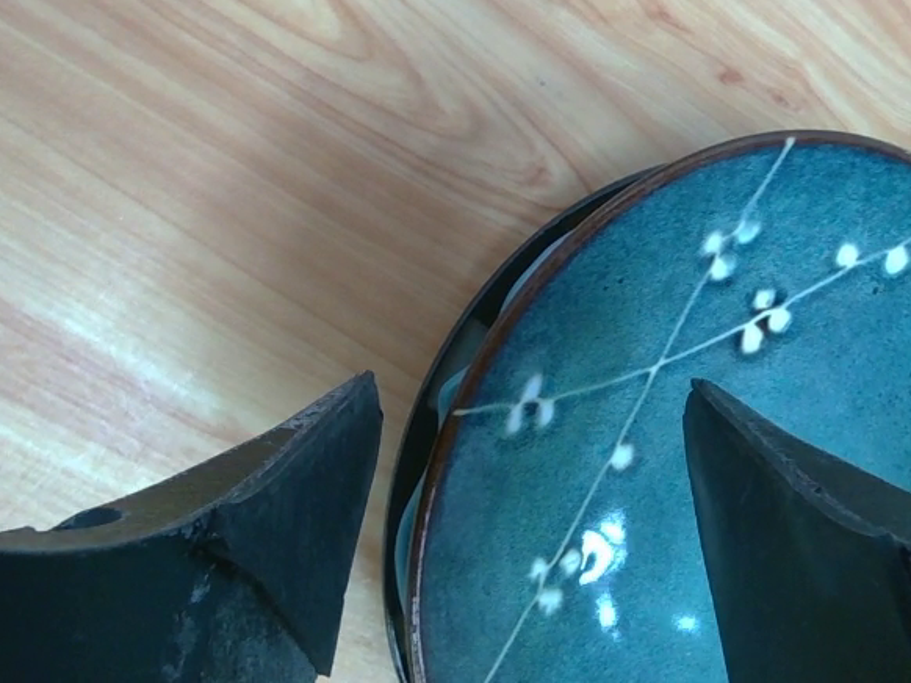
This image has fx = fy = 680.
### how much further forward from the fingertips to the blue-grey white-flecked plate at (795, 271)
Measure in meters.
0.045

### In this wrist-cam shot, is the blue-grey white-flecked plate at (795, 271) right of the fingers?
Yes.

